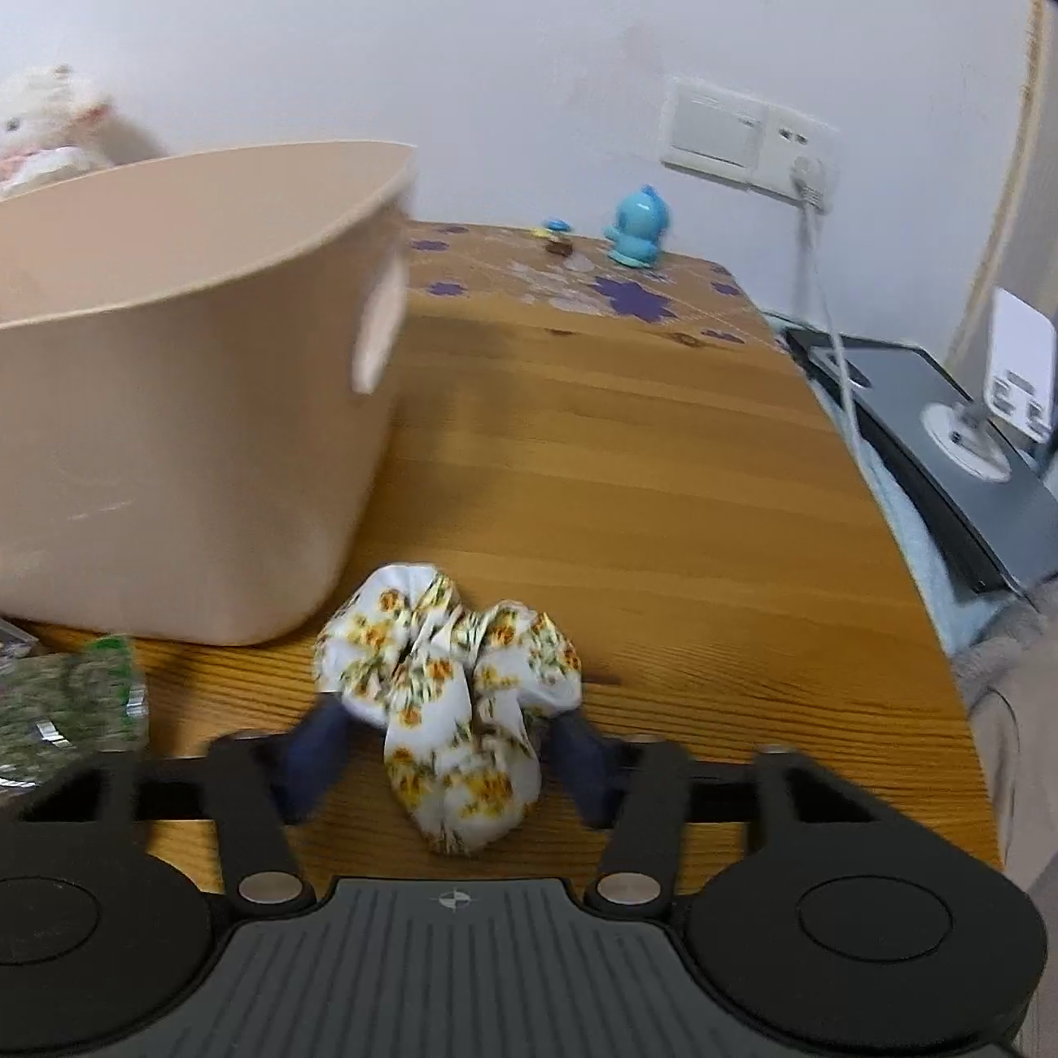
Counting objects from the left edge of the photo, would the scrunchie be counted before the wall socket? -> yes
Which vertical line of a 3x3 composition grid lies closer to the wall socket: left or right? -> right
